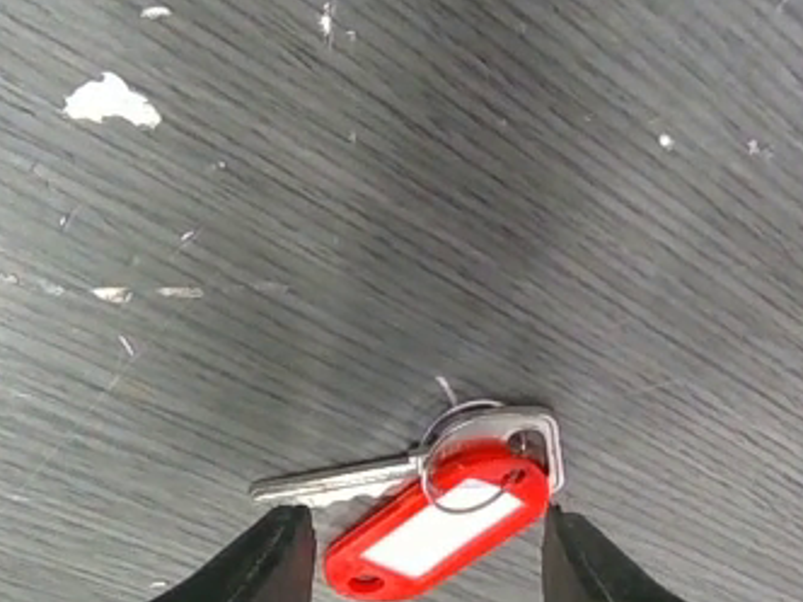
What is the separation between the fingertips and the red key near (434, 511)?
That's about 1.3 centimetres.

